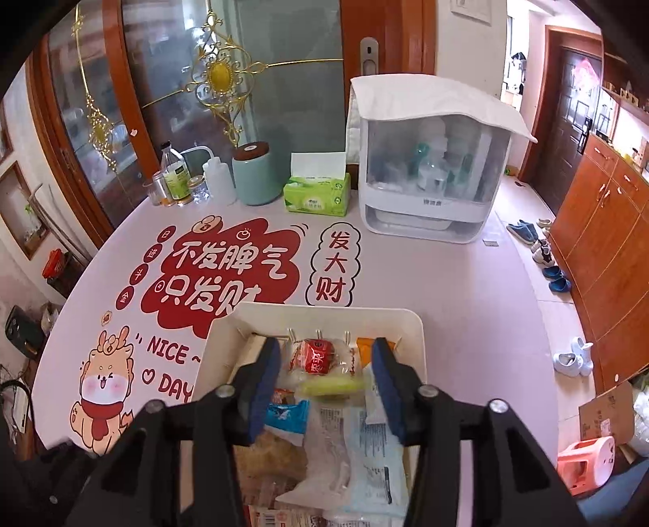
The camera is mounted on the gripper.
What is the distance between the camera and the spot at pixel <357, 195>? Answer in a sentence.
Answer: The distance from the camera to the spot at pixel <357, 195> is 54.8 cm.
how far the spot at pixel <213, 335> from the spot at pixel <340, 444>
Answer in a sentence.
Answer: Measured point to point, the spot at pixel <213, 335> and the spot at pixel <340, 444> are 18.1 cm apart.
What's the z-distance of the spot at pixel <246, 279> from the camera? Answer in a sentence.
Answer: The camera's distance to the spot at pixel <246, 279> comes out to 41.3 cm.
Tell me how far into the scene the spot at pixel <246, 78> sits, measured from the camera. Answer in a sentence.
Answer: From the lens, the spot at pixel <246, 78> is about 40.4 cm away.
What's the distance to the spot at pixel <340, 444> from the camera position? Answer in a sentence.
Answer: Seen from the camera, the spot at pixel <340, 444> lies at a depth of 18.8 cm.
Check which of the spot at pixel <450, 221> and the spot at pixel <139, 250> is farther from the camera. Answer in a sentence.
Answer: Between the spot at pixel <450, 221> and the spot at pixel <139, 250>, the one lying at greater depth is the spot at pixel <139, 250>.
how far away is the spot at pixel <246, 78> from the spot at pixel <139, 250>
Answer in a sentence.
Answer: Between the spot at pixel <139, 250> and the spot at pixel <246, 78>, the distance is 48.8 cm.
How far apart are the spot at pixel <246, 279> and the spot at pixel <357, 195> in real space, point to point? Reply in plain English.
Answer: Straight-line distance, the spot at pixel <246, 279> to the spot at pixel <357, 195>: 31.7 cm.
